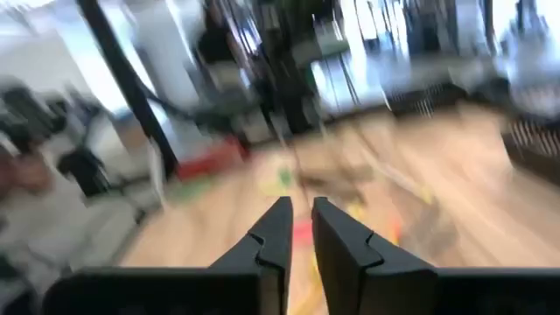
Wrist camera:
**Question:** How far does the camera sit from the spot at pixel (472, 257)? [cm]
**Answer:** 28.2

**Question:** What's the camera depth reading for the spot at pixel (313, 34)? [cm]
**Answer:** 53.9

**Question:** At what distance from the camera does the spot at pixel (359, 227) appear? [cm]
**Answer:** 8.0

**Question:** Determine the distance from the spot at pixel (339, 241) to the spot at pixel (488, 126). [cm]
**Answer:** 56.1

